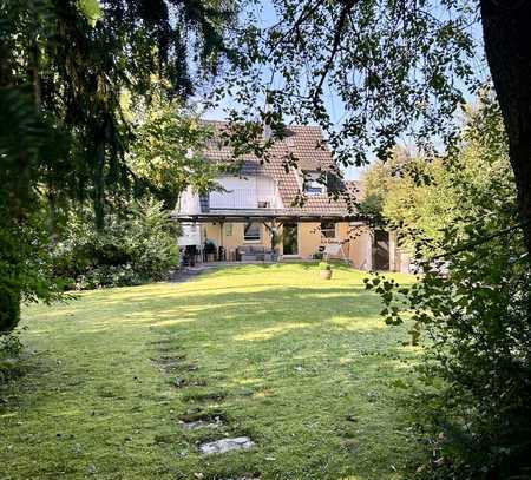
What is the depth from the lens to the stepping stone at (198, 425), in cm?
436.1
